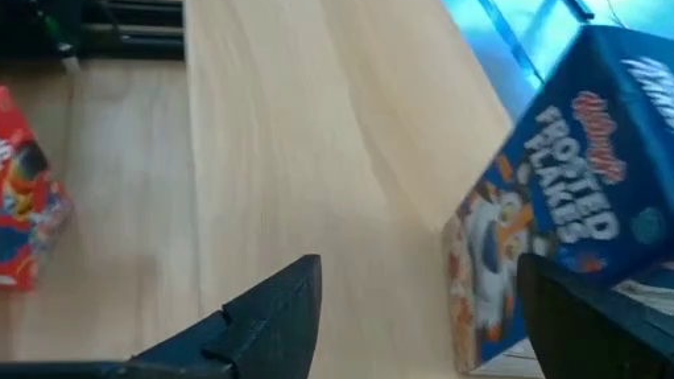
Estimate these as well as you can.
Suppose the image is cut in two down the middle and only the right piece is saved. Is the blue cereal box located at <635, 185> in the saved piece?
Answer:
Yes
If the camera were level and pointing due north, would the orange box located at <11, 201> be toward the east or west?
Answer:
West
